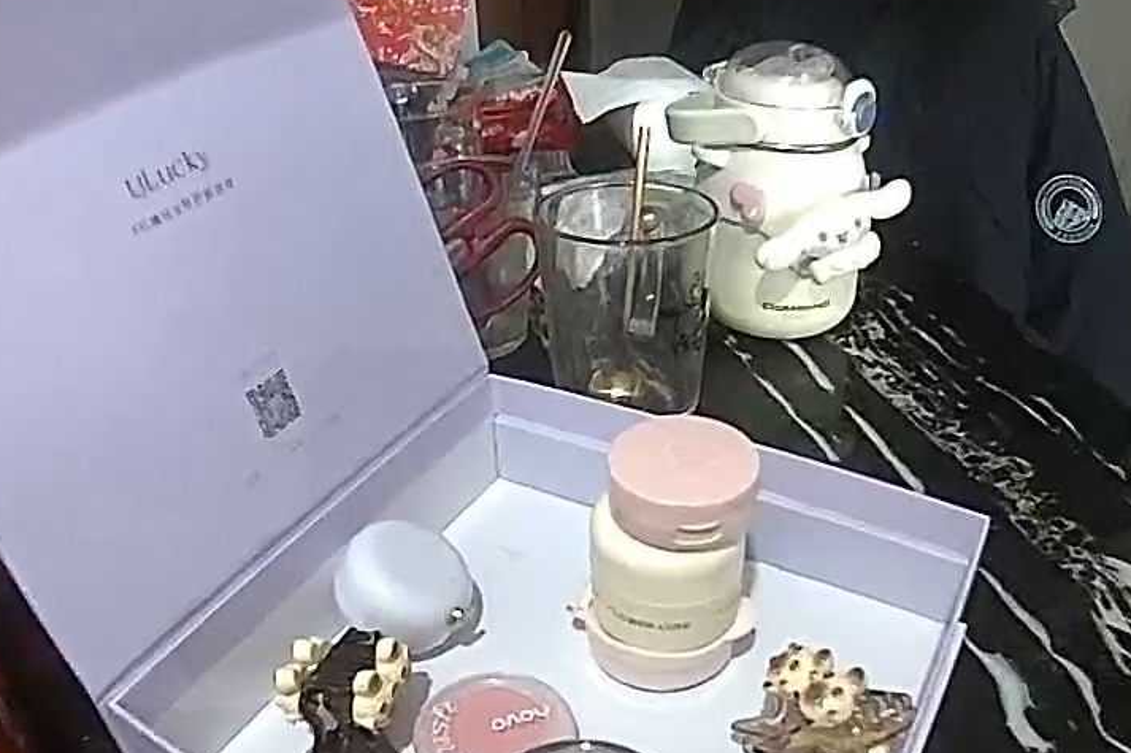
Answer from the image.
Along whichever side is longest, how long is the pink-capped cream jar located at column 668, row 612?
roughly 3.8 inches
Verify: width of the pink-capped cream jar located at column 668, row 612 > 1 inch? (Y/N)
Y
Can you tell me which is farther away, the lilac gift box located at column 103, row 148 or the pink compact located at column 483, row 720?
the pink compact
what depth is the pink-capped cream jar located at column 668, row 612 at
roughly 12.8 inches
